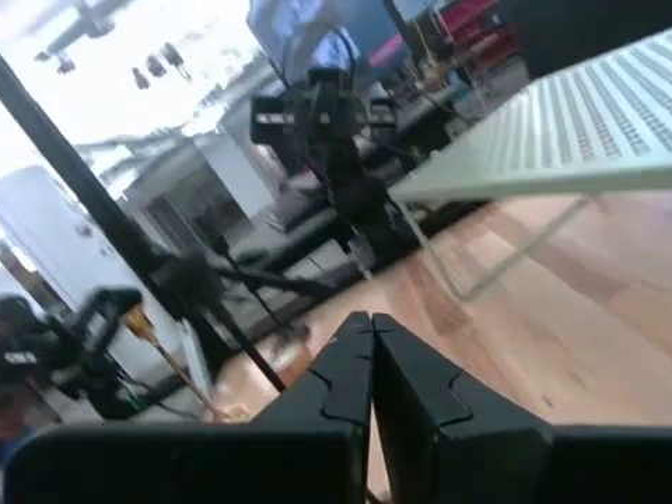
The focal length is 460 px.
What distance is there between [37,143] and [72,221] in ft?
11.366

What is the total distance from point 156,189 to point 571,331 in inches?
158.09

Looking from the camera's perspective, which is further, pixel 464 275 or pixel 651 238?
pixel 464 275

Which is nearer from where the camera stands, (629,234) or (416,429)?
(416,429)

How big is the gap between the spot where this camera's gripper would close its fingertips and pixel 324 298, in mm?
686

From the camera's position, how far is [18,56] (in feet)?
10.965

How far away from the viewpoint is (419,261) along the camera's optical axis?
70.3 cm

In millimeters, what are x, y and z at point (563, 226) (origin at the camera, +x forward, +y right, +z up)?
(535, 267, 30)

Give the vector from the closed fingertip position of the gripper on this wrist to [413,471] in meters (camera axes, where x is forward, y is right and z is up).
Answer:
(-0.038, 0.004, -0.016)

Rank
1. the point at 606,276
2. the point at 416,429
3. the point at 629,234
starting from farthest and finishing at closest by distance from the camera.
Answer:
1. the point at 629,234
2. the point at 606,276
3. the point at 416,429

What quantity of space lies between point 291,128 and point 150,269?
0.354m

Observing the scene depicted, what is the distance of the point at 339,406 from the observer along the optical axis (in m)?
0.063

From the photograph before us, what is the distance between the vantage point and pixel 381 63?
1.025 meters

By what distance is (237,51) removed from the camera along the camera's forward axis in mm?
3702

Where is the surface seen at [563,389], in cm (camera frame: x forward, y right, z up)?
(33.0, 16.5, -10.0)

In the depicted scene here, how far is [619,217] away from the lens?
48.3cm

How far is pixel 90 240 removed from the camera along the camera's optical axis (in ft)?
12.291

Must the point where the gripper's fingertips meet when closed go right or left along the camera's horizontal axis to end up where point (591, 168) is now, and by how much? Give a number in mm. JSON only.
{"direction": "right", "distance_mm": 128}

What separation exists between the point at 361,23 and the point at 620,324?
2.818 feet

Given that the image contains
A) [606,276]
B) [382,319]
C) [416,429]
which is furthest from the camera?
[606,276]

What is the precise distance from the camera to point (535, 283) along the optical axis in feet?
1.540

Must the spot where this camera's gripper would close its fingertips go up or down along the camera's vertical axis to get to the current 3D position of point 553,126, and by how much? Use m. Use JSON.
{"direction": "up", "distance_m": 0.115}

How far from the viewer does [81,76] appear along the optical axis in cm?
348.2

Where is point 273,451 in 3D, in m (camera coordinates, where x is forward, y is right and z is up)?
(0.034, -0.005, -0.015)

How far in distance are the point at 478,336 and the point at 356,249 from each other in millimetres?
402

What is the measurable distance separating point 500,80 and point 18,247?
544.2cm

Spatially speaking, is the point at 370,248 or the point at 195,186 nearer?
the point at 370,248
